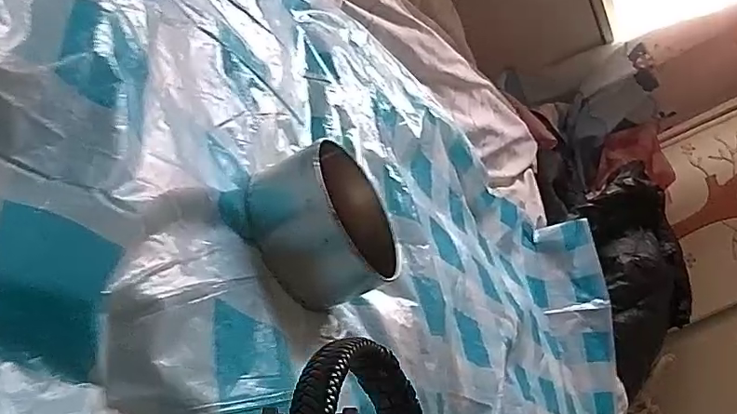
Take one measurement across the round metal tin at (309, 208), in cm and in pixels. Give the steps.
Physical size ≈ 9.0 cm
Endpoints: (284, 159), (355, 296)
Size in pixels = sqrt((355 - 284)^2 + (296 - 159)^2) = 154 px
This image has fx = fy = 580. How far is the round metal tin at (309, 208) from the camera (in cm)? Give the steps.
Depth = focal length * physical size / size in pixels = 580 * 9.0 / 154 = 33.9 cm
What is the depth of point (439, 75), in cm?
84.9
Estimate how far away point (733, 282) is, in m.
1.43
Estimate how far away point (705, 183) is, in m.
1.55
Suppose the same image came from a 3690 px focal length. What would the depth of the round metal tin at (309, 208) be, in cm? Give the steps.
Depth = focal length * physical size / size in pixels = 3690 * 9.0 / 154 = 215.6 cm
